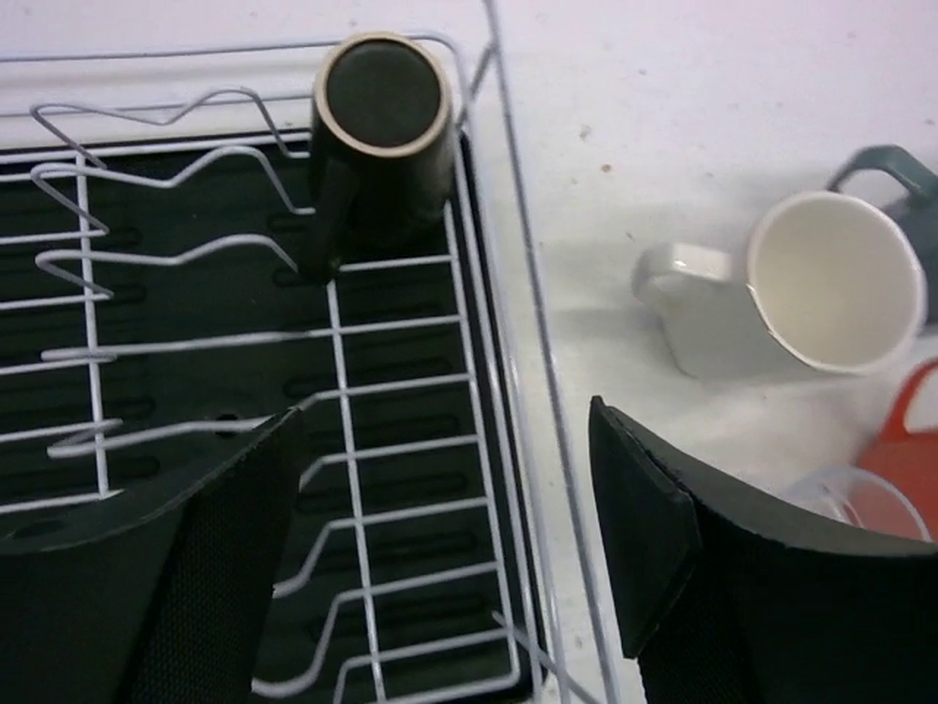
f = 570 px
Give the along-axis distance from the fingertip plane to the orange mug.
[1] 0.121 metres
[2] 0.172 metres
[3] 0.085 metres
[3] 0.085 metres
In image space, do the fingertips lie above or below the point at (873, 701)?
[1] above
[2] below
[1] above
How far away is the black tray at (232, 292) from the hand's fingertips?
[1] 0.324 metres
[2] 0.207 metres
[2] 0.207 metres
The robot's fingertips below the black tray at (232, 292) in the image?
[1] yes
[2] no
[1] yes
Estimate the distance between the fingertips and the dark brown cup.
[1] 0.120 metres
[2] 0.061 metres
[1] 0.120 metres
